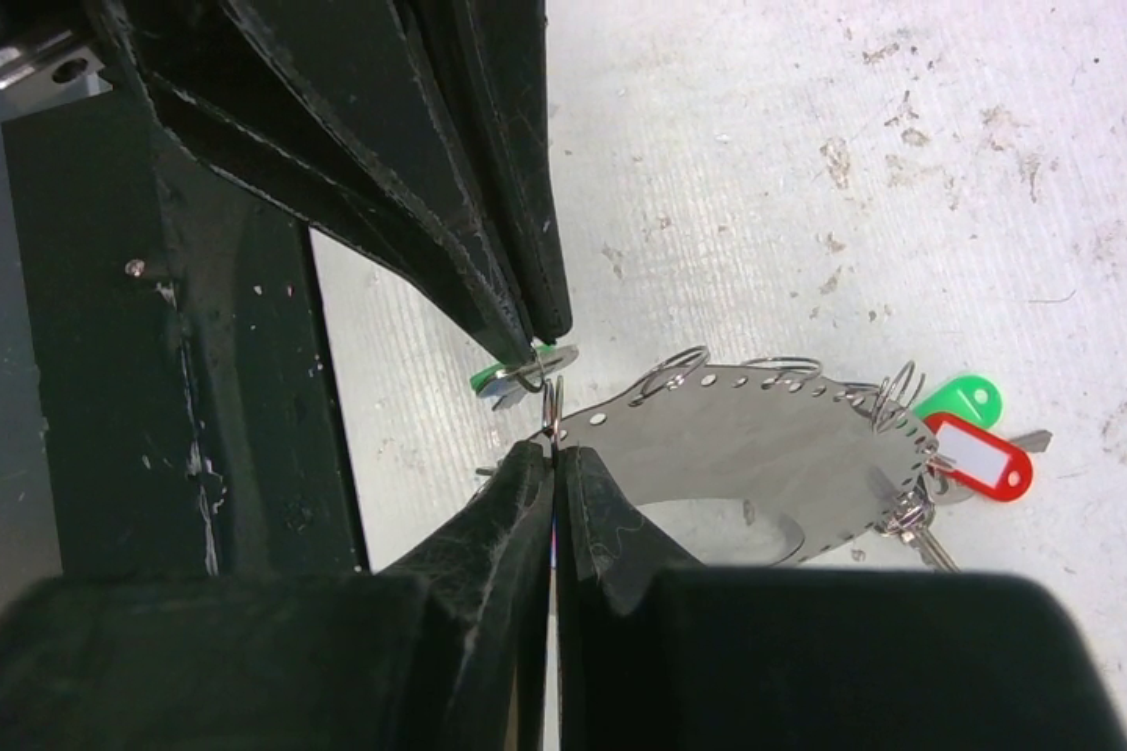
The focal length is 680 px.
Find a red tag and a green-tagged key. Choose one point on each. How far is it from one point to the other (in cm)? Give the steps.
Red tag: at (993, 465), depth: about 25.6 cm
Green-tagged key: at (964, 398), depth: about 26.4 cm
Difference across the image: about 2.6 cm
Depth difference = 26.4 - 25.6 = 0.8 cm
Total distance = sqrt(difference across the image^2 + depth difference^2) = sqrt(2.6^2 + 0.8^2) = 2.7 cm
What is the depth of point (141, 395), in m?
0.299
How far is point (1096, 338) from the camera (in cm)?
26.2
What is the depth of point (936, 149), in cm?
27.5
